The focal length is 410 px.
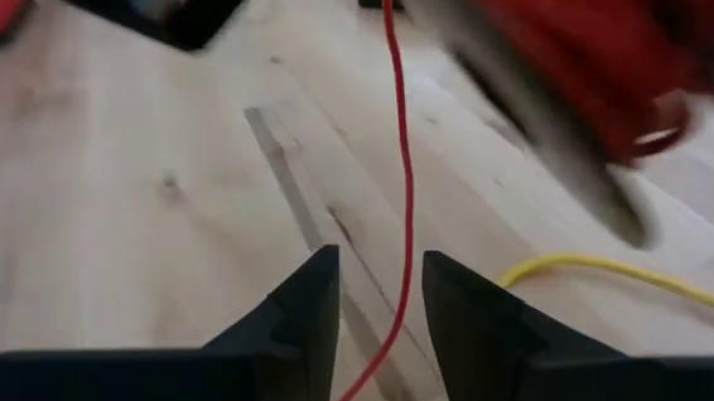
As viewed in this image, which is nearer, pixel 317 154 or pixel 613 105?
pixel 613 105

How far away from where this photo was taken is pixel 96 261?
0.168 m

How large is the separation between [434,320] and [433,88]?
216 mm

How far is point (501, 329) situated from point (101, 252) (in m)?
0.170

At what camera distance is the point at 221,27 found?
140mm

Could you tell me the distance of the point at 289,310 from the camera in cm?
6.9

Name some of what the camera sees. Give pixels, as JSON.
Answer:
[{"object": "reddish-orange cord", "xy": [409, 193]}]

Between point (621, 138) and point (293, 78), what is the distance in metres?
0.254

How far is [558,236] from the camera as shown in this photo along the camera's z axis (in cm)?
18.5

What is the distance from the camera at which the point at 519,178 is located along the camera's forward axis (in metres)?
0.214

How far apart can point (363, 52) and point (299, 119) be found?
10.4 cm

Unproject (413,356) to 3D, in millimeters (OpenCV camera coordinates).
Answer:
(19, 54, 143)

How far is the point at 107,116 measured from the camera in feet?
0.810

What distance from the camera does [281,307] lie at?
7.0 centimetres

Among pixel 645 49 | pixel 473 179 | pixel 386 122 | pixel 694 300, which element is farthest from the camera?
pixel 386 122

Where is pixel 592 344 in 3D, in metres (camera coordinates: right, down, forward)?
(0.035, 0.022, 0.062)

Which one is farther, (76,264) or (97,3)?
(76,264)

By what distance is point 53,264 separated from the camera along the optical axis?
166mm
